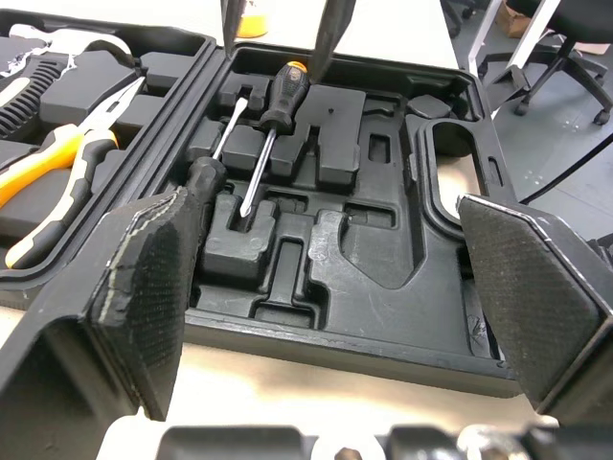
Question: what is distance of the surface at [229, 181] to the camera
Answer: 0.218 meters

Question: distance from camera to the surface at [59, 182]?
Answer: 0.192 meters

Question: From where this photo was taken, how far away is the surface at [236, 358]?
Answer: 0.155 meters

Question: Figure out the depth difference between the surface at [93, 199] and the closer surface at [201, 436]
Answer: 0.133 meters

Question: Determine whether the surface at [76, 260] is positioned farther from the camera than the surface at [73, 207].
Answer: No

